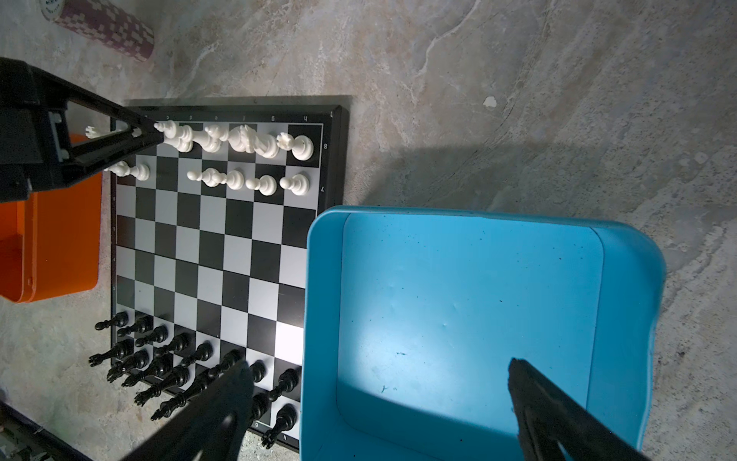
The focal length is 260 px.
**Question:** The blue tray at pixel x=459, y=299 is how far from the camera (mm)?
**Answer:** Depth: 194 millimetres.

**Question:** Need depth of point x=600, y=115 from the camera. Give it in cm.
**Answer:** Point x=600, y=115 sits about 16.4 centimetres away.

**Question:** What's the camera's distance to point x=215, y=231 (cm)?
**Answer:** Around 24.5 centimetres.

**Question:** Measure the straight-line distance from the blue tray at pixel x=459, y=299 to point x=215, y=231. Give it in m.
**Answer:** Looks like 0.226 metres.

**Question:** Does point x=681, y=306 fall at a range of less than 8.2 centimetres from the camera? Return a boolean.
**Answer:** false

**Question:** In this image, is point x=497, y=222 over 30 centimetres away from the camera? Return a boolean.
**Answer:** false

